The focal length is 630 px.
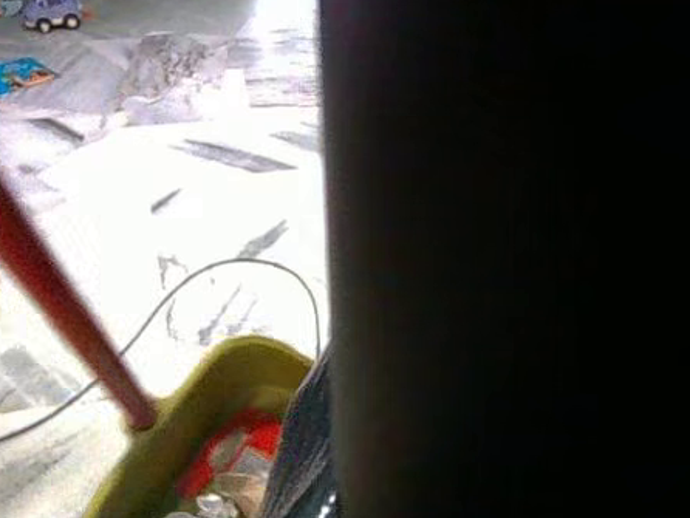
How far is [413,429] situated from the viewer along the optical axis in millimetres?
62

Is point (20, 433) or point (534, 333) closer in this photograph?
point (534, 333)

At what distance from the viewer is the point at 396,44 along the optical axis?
52mm

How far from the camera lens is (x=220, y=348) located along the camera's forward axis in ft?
1.868

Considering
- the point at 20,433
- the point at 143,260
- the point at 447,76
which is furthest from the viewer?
the point at 143,260

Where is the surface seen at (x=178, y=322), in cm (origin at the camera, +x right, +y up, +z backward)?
(-30.2, -11.5, -117.8)

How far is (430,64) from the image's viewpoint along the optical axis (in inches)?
2.05

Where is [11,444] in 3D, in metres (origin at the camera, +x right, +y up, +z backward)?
(-0.500, -0.278, -1.002)

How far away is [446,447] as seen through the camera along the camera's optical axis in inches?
2.43

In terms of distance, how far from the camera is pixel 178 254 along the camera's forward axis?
1.323 m

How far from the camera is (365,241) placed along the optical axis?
2.28 inches

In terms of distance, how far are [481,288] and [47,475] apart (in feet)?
3.450

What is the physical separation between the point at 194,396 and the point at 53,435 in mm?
562

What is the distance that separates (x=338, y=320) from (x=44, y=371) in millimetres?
1168

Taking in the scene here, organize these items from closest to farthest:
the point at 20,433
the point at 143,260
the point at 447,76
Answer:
the point at 447,76 < the point at 20,433 < the point at 143,260

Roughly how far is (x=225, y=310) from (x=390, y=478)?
3.792ft

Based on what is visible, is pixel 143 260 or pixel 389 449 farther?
pixel 143 260

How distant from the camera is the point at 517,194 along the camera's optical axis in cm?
5.4

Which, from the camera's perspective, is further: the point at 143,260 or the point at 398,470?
the point at 143,260

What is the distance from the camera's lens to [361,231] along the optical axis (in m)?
0.058

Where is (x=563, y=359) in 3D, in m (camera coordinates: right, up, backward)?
(0.020, -0.009, -0.058)

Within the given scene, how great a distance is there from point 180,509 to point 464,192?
0.600 m
